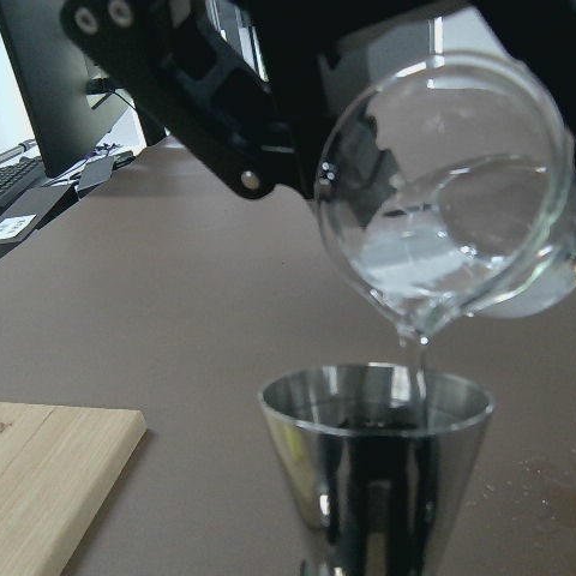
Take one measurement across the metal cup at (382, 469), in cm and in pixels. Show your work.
Physical size ≈ 3.7 cm
Endpoints: (283, 469), (471, 469)
Size in pixels = 471 - 283 = 188 px
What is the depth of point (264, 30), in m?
0.109
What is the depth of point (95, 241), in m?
0.656
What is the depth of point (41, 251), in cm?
65.0
